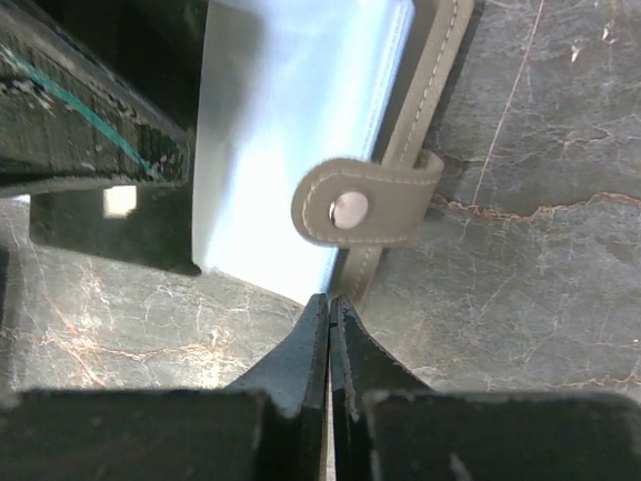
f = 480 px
How far does the camera sit from the surface at [249, 93]? Report lengths in m. Use a full sentence.
From the lens, the surface at [249, 93] is about 0.137 m away.
Tell me the distance between the camera and the surface at [179, 219]. Report lengths in m. Use a full sentence.
From where the picture was taken, the surface at [179, 219] is about 0.159 m away.
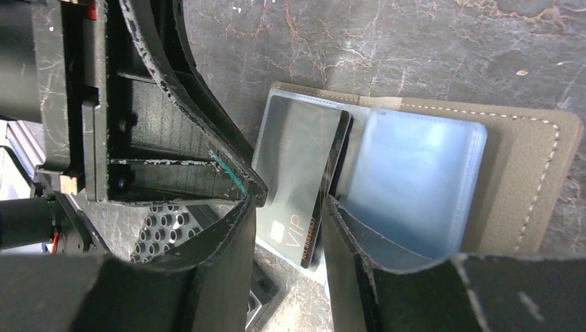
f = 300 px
How far does the camera sit from the surface at [544, 31]? Report lengths in m. Use a full sentence.
From the lens, the surface at [544, 31] is about 0.117 m away.
Tell me the distance between the camera and the surface at [541, 254]. Report lengths in m. Use a full sentence.
From where the picture was taken, the surface at [541, 254] is about 0.120 m away.
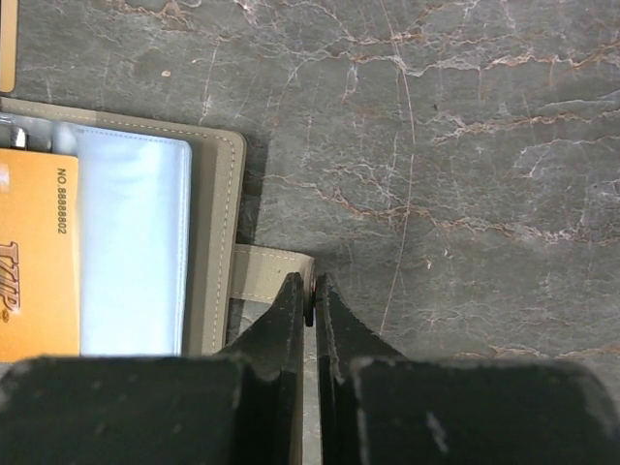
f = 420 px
How far does the camera sit from the surface at [198, 52]? Report lengths in m. Use a full sentence.
From the lens, the surface at [198, 52] is about 0.155 m away.
Tell me the distance between the camera and the surface at [199, 69]. Report lengths in m. Use a full sentence.
From where the picture was taken, the surface at [199, 69] is about 0.155 m away.
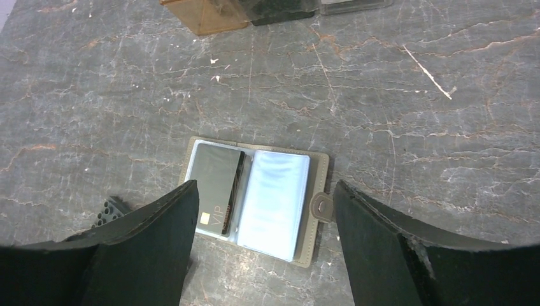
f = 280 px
How far does the camera sit from the surface at [339, 197]? Report lengths in m. Use a full sentence.
From the lens, the surface at [339, 197] is about 0.136 m away.
Tell me the distance between the camera and the surface at [101, 143]. Report lengths in m. Use a full sentence.
From where the picture was taken, the surface at [101, 143] is about 0.372 m away.
